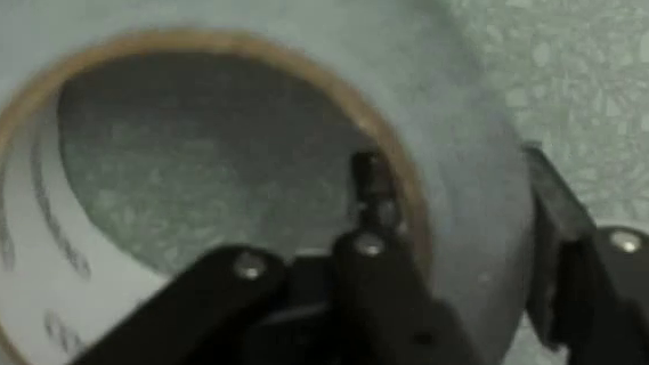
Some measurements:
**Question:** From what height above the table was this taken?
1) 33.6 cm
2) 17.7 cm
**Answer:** 2)

